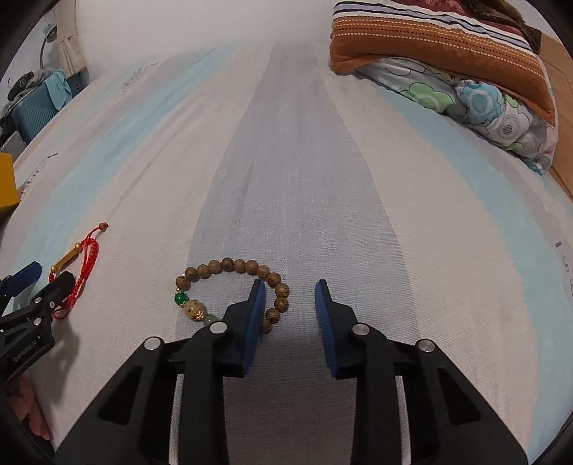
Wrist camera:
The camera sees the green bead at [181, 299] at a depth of eleven centimetres.
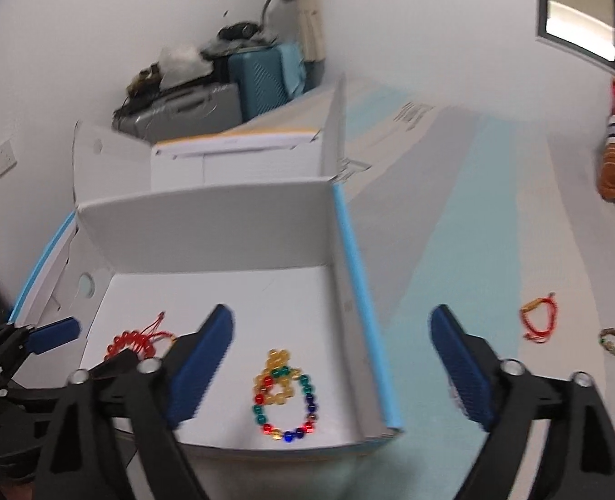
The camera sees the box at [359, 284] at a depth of eighteen centimetres.
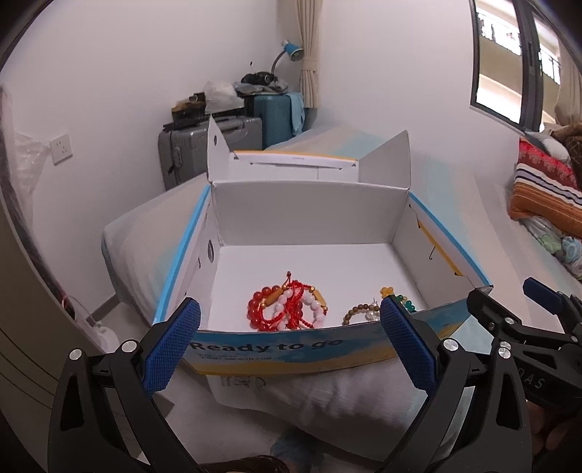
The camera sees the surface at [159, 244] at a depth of thirty-nine centimetres.
